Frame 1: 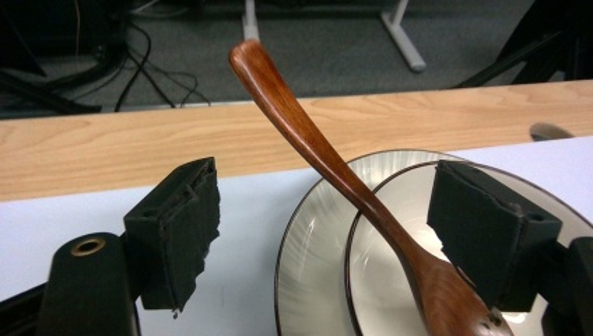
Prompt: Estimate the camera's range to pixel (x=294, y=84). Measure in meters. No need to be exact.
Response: 1.3 m

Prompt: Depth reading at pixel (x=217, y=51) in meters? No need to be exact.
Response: 1.4 m

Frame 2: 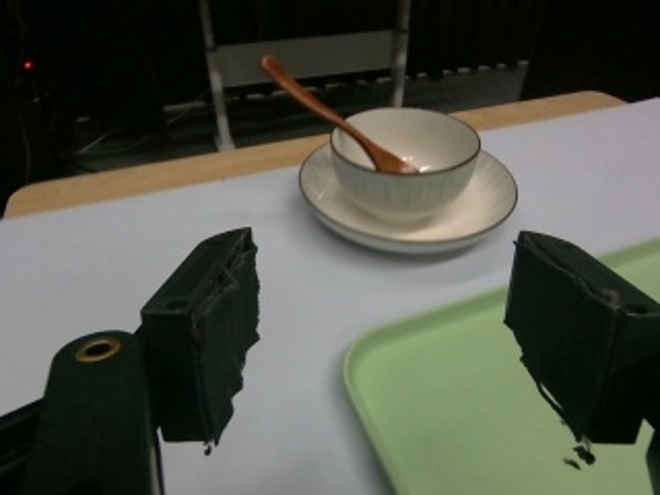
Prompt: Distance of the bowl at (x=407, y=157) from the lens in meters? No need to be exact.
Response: 0.4 m

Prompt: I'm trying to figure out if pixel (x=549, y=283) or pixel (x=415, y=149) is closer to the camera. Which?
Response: pixel (x=549, y=283)

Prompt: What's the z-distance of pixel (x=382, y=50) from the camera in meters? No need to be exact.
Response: 1.8 m

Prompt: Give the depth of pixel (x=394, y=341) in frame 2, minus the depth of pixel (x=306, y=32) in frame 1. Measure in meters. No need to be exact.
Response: -1.2 m

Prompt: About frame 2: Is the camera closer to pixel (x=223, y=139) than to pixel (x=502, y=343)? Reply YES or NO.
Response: NO

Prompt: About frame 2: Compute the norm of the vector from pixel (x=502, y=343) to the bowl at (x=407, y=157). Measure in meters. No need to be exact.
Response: 0.2 m

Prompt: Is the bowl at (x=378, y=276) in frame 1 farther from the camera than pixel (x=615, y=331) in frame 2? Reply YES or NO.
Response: YES

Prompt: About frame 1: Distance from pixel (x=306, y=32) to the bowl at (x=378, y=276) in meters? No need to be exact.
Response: 1.6 m

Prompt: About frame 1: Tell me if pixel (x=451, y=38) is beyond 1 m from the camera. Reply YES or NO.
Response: YES

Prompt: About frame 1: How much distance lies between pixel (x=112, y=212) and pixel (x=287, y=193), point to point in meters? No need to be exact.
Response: 0.1 m

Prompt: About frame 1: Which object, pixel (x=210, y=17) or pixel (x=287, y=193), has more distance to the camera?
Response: pixel (x=210, y=17)

